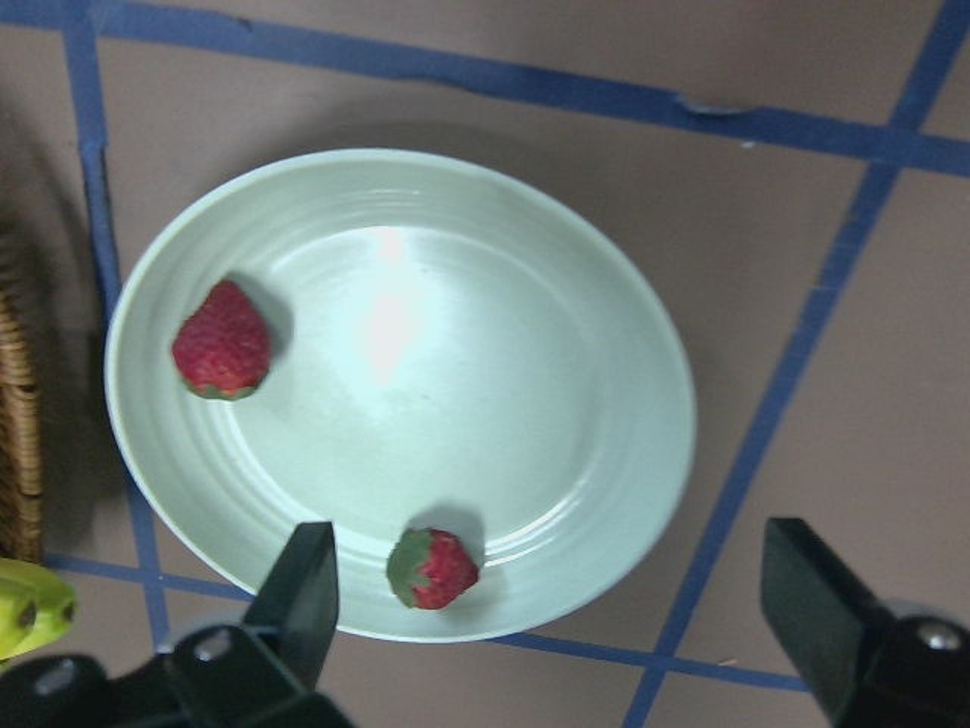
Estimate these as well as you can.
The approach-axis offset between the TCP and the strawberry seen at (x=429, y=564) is 97 mm.
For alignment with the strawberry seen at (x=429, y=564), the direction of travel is left.
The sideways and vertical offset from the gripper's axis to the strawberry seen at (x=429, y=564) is 39 mm left and 59 mm down.
